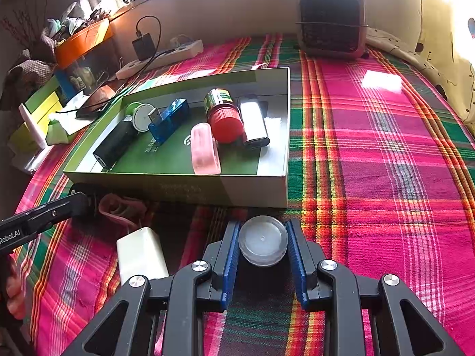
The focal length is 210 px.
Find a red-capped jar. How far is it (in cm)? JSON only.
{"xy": [223, 119], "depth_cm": 16.8}
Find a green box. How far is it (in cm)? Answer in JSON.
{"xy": [252, 177], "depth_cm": 11.8}
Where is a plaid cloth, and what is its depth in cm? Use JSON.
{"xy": [394, 188], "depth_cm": 13.7}
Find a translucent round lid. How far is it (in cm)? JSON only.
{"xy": [263, 236], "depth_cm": 11.4}
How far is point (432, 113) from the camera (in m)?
0.186
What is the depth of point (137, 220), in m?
0.148
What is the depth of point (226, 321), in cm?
9.9
